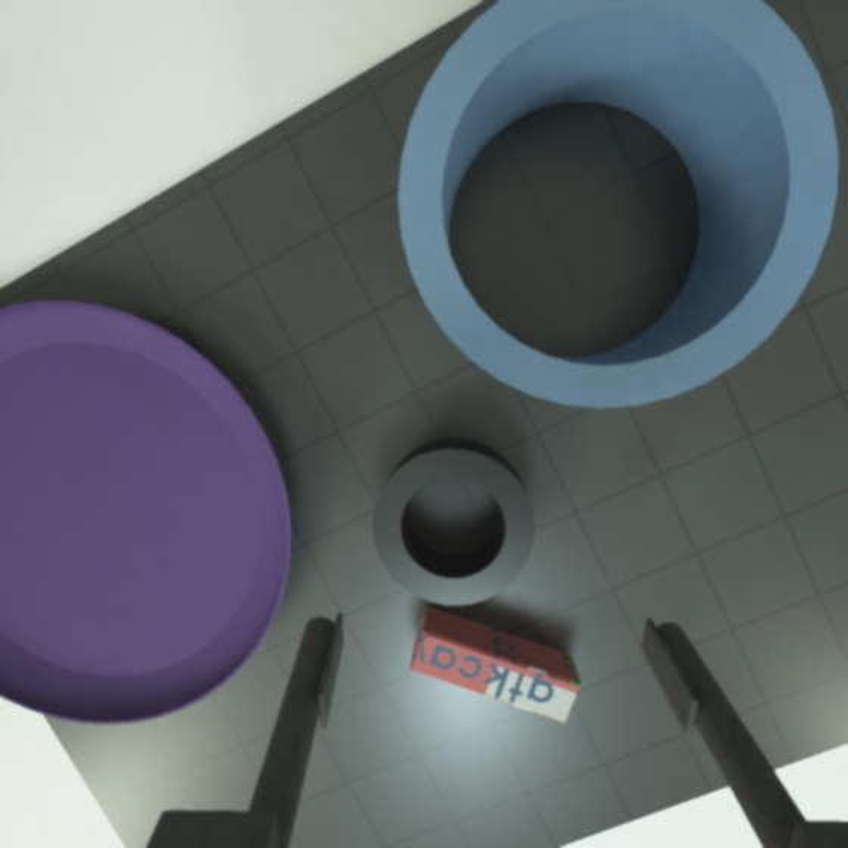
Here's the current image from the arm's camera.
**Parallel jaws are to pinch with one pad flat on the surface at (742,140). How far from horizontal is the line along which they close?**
about 0 degrees

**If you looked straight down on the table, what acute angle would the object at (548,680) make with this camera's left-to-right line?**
about 18 degrees

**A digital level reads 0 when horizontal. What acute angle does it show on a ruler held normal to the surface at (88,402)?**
about 90 degrees

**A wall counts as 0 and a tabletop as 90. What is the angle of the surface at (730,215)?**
about 0 degrees

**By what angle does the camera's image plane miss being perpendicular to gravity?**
about 10 degrees

